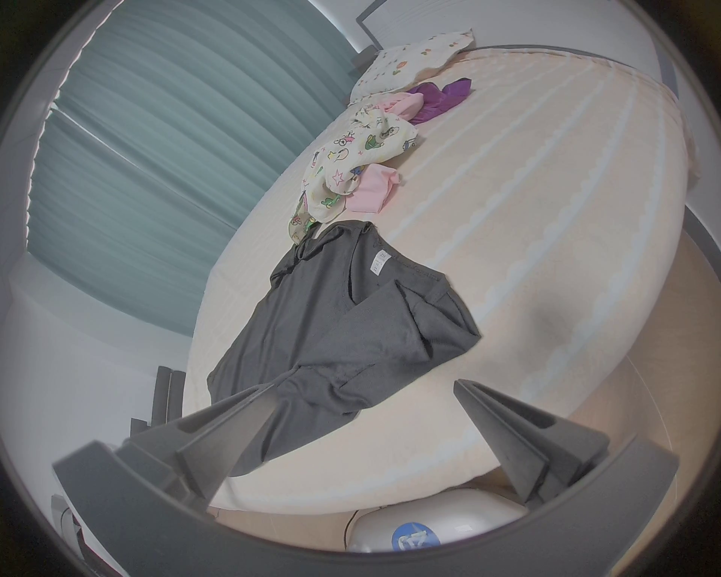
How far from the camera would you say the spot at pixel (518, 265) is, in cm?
14.8

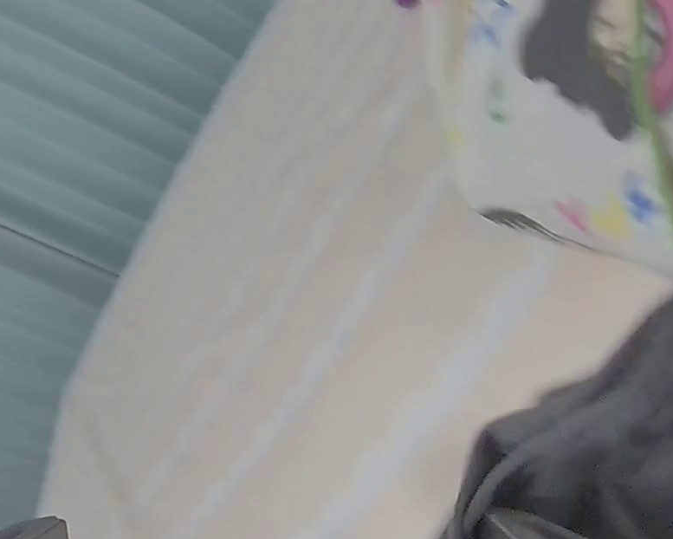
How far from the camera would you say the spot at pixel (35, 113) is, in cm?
108.7

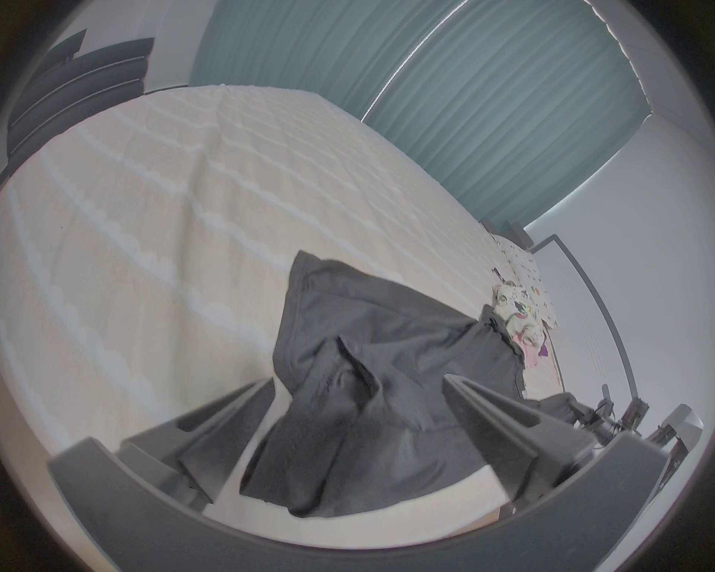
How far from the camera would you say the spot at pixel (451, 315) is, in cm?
28.5

